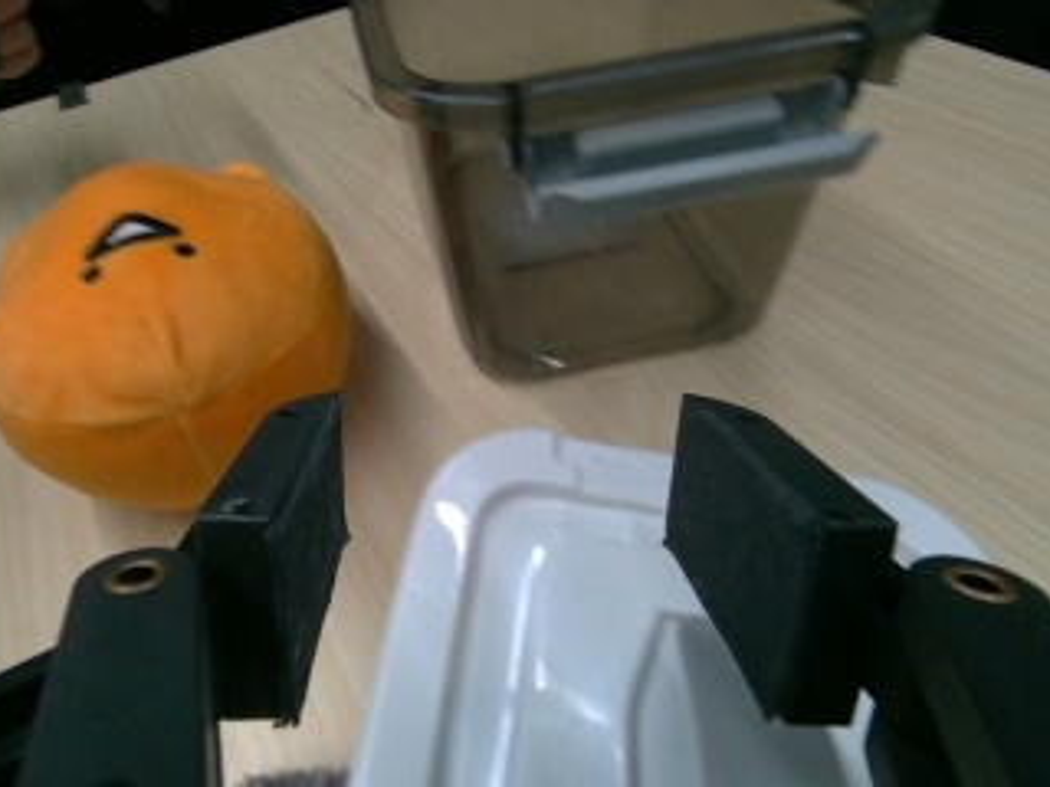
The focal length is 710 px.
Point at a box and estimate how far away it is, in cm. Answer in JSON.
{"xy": [631, 139], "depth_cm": 19.3}
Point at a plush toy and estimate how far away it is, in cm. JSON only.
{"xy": [162, 326], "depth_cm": 19.4}
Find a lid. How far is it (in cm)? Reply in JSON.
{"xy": [480, 63], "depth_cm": 38.4}
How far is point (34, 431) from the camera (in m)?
0.201
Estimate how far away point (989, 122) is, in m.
0.382
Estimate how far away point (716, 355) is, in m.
0.287
